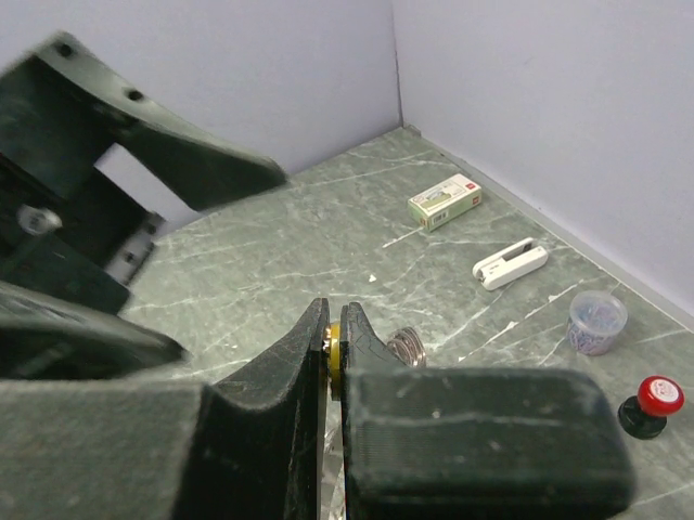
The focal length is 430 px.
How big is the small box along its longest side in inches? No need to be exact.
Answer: 5 inches.
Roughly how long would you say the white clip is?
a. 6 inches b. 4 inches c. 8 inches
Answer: b. 4 inches
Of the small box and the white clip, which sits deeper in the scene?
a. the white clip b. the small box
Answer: b. the small box
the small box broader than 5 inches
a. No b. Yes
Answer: a. No
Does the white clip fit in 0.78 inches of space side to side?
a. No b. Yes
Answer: a. No
